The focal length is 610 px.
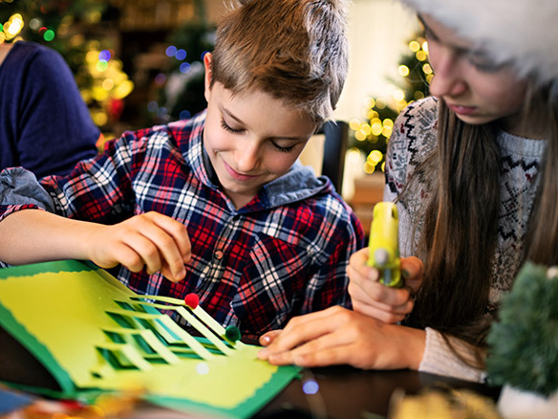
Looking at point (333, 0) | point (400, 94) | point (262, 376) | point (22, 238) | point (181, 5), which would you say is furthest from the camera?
point (181, 5)

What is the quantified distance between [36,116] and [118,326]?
2.81 feet

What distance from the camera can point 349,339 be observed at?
0.72 metres

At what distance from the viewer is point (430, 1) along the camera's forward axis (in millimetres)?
695

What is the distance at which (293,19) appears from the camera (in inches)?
42.4

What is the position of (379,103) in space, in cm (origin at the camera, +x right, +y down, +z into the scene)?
(54, -57, 330)

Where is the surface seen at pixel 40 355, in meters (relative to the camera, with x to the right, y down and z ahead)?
(-0.24, 0.15, 0.61)

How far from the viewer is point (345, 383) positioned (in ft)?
2.20

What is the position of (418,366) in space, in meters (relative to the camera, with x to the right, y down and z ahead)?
(0.17, 0.19, 0.73)

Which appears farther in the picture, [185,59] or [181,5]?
[181,5]

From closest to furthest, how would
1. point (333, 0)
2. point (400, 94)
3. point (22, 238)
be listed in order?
point (22, 238) → point (333, 0) → point (400, 94)

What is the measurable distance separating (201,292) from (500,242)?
1.80 ft

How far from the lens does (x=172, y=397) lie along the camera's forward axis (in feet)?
1.93

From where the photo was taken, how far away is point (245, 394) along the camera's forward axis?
2.00ft

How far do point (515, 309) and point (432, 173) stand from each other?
0.52 m

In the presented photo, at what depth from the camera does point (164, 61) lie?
571 cm

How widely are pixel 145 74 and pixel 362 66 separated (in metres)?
2.33

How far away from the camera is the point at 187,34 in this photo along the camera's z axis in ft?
11.8

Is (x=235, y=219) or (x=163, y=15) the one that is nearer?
(x=235, y=219)

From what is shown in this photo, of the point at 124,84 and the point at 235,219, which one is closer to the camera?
the point at 235,219

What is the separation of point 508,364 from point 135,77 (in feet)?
19.0

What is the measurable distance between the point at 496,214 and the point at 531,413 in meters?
0.51

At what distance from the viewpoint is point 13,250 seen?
94 centimetres
